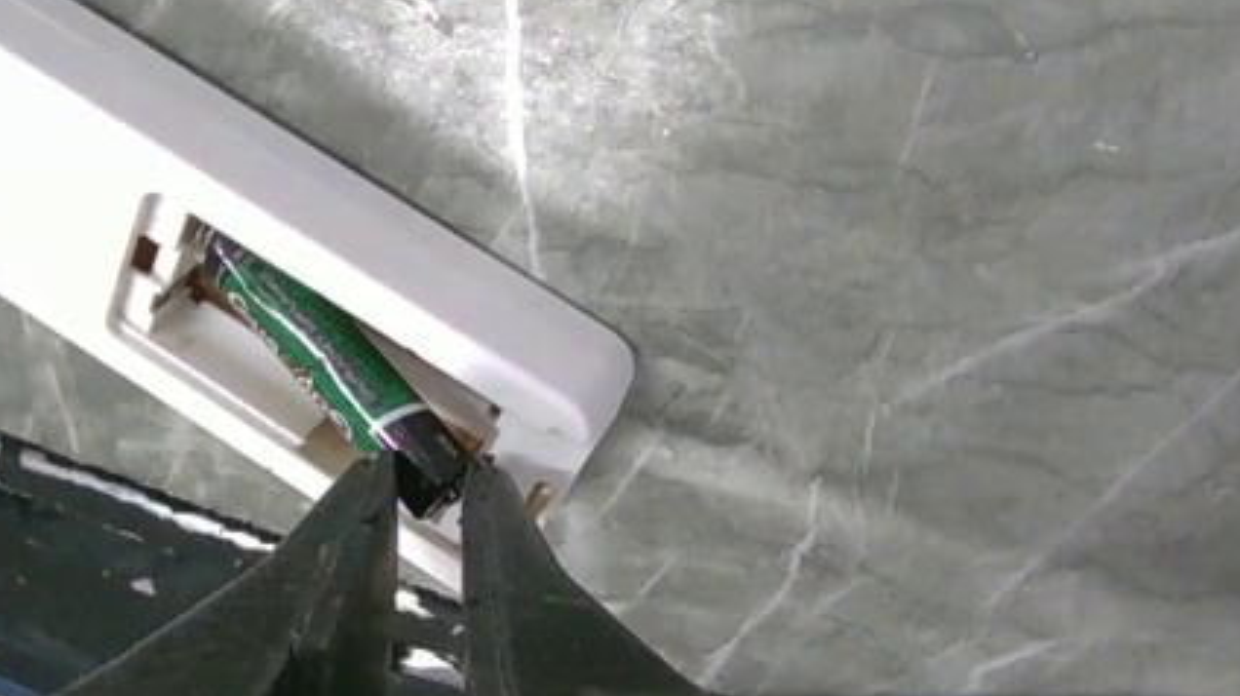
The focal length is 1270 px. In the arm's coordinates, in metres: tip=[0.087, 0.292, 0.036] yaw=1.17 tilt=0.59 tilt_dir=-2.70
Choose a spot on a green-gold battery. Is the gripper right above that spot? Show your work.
Green-gold battery: pixel (320, 340)
Going straight down, the gripper lands at: (467, 443)
Error right in the picture ≈ -0.016 m
Error up in the picture ≈ 0.014 m
Picture right, in the arm's axes = (cos(yaw), sin(yaw)) = (cos(1.17), sin(1.17)) = (0.390, 0.921)
Picture up, in the arm's axes = (-sin(yaw), cos(yaw)) = (-0.921, 0.390)
Move = error right × picture right + error up × picture up = -0.016 × (0.390, 0.921) + 0.014 × (-0.921, 0.390) = (-0.019, -0.009) m
New position = tip + move = (0.087, 0.292) + (-0.019, -0.009) = (0.068, 0.283) m
Length of the move = √((-0.019)² + (-0.009)²) = 0.021 m
Lined up (within 0.02 m)? 0.021 ≥ 0.02, so no
